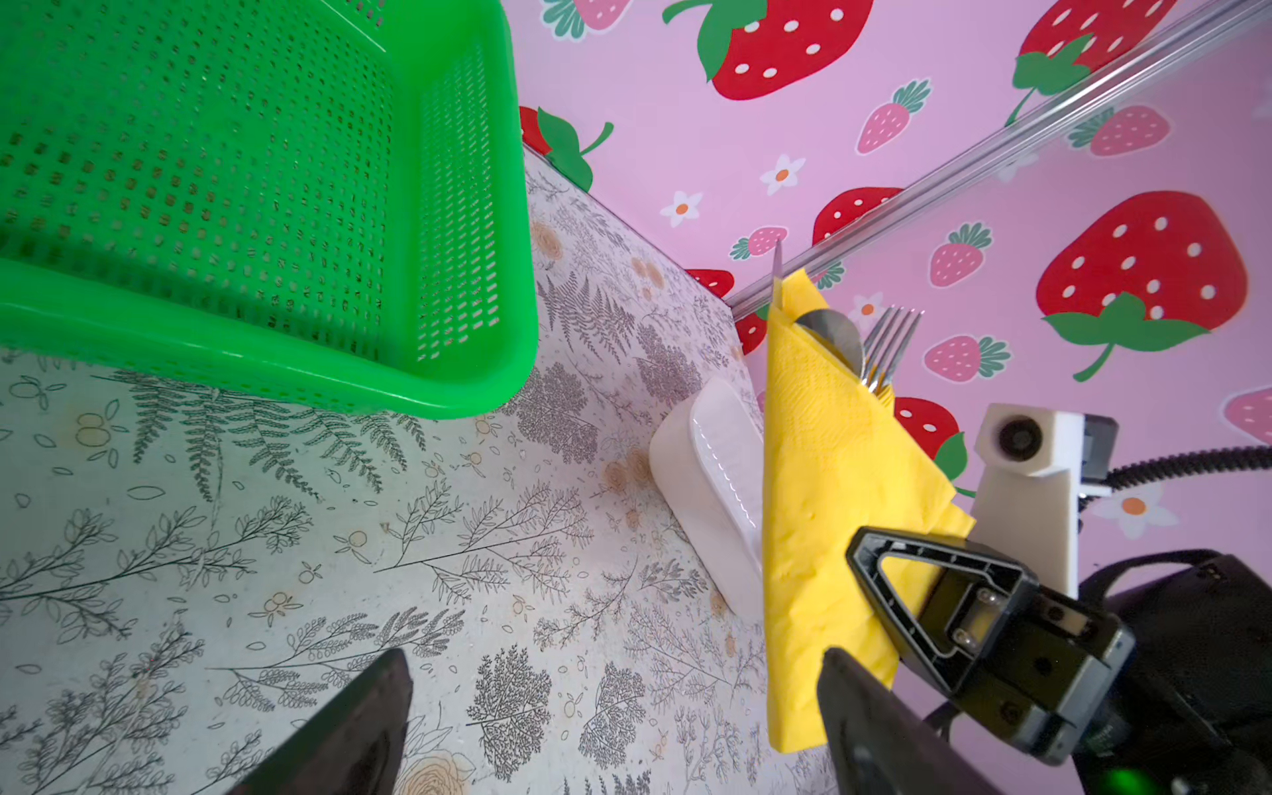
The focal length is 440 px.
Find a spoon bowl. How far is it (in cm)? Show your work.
Pixel: (833, 336)
Endpoints: (811, 311), (863, 357)
Size in the image = √((863 - 811)² + (357 - 311)²) = 69 px
Actual size ≈ 2.9 cm
Distance from the camera = focal length · actual size / size in the image = 440 · 2.9 / 69 = 18.5 cm
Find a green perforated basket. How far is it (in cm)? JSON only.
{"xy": [275, 206], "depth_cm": 26.0}
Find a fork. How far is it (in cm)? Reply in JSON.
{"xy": [888, 336], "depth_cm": 19.5}
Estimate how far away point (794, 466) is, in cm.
19.5
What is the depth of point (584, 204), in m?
0.55
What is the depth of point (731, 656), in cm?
45.1
